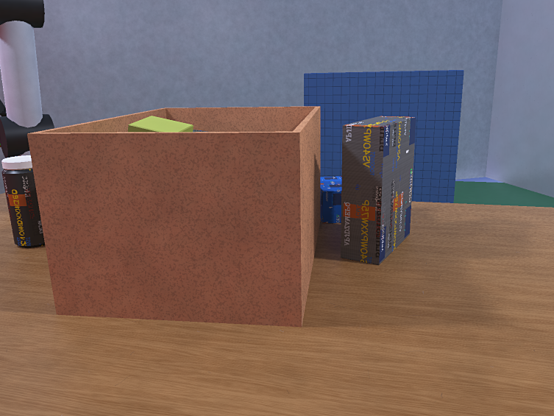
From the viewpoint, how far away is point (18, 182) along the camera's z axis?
0.770 m

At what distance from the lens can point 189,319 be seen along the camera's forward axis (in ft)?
1.811

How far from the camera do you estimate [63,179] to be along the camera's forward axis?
0.525 meters

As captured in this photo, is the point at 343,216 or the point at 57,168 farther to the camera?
the point at 343,216

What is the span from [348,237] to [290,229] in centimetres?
23.1

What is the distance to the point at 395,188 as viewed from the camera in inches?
28.36

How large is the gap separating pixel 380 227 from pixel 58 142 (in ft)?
1.426

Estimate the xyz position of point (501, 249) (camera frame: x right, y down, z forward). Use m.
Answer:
(0.359, 0.067, 0.747)

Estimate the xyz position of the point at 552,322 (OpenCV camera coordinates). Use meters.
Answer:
(0.312, 0.130, 0.529)

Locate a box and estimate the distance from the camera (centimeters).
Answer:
[376, 186], 66.9 centimeters

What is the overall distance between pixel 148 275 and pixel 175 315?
5.7 centimetres

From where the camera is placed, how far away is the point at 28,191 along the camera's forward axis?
778 mm

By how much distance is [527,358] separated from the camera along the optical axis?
0.465m

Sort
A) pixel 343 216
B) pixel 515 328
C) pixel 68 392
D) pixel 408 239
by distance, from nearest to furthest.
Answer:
pixel 68 392
pixel 515 328
pixel 343 216
pixel 408 239

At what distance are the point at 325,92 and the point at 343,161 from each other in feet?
6.329

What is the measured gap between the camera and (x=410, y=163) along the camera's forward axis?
30.43 inches

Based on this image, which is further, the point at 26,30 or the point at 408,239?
the point at 26,30

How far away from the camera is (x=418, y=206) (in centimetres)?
99.8

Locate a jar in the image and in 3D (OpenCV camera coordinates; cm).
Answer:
(23, 202), at (-41.9, -1.0, 77.9)
